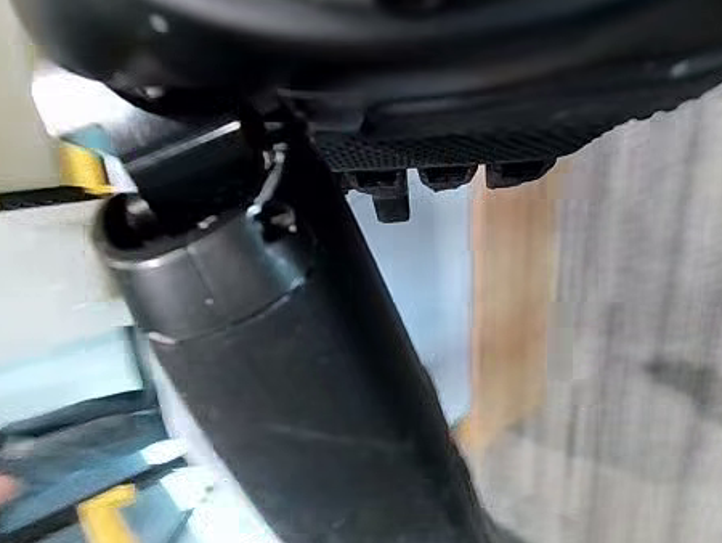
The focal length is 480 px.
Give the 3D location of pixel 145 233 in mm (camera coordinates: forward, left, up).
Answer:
(80, 34, 6)

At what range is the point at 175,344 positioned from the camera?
7.6cm

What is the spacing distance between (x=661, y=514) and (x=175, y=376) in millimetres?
866

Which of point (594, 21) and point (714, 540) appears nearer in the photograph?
point (594, 21)

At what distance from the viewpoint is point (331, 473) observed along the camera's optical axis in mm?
86

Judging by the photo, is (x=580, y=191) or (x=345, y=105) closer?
(x=345, y=105)

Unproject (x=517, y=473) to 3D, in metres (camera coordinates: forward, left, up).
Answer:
(0.899, -0.300, -0.387)

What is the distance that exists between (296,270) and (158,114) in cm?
2.8

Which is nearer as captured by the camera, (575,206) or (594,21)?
(594,21)

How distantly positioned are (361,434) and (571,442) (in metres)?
0.829

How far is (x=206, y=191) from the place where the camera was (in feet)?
0.239

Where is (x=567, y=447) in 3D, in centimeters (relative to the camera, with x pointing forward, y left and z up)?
(80.0, -35.3, -30.2)

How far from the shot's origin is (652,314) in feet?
2.087

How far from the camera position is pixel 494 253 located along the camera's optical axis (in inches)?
26.38

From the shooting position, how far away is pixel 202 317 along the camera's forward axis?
0.241 ft

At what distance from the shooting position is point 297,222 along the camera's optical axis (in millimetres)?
75

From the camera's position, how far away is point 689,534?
674 mm

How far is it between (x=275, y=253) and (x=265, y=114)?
0.019m

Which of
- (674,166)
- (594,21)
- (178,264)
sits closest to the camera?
(594,21)

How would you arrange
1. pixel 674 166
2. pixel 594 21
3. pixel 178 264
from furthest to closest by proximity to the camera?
pixel 674 166
pixel 178 264
pixel 594 21

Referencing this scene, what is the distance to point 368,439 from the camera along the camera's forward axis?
3.42 inches

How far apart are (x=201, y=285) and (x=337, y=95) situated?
0.033 m

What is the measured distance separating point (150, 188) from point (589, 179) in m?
0.685
